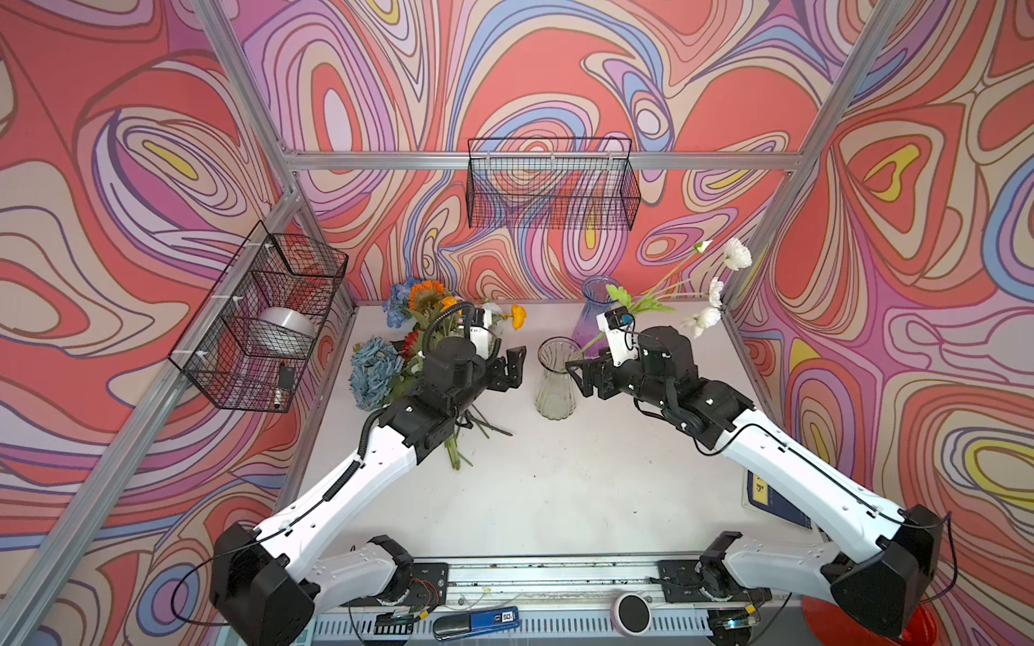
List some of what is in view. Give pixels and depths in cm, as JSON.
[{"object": "orange gerbera flower stem", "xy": [422, 295], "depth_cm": 99.5}, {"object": "dusty blue rose bunch", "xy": [375, 366], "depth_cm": 90.9}, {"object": "silver tape roll", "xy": [280, 330], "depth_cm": 70.8}, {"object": "blue hydrangea flower stem", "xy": [396, 306], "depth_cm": 112.6}]
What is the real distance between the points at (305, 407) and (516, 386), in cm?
65.4
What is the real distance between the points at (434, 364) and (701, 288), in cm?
104.0
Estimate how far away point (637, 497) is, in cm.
86.3
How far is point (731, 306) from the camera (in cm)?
128.7
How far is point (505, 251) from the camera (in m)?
1.15
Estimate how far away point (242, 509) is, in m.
0.78
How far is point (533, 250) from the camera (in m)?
1.15
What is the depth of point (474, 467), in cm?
89.7
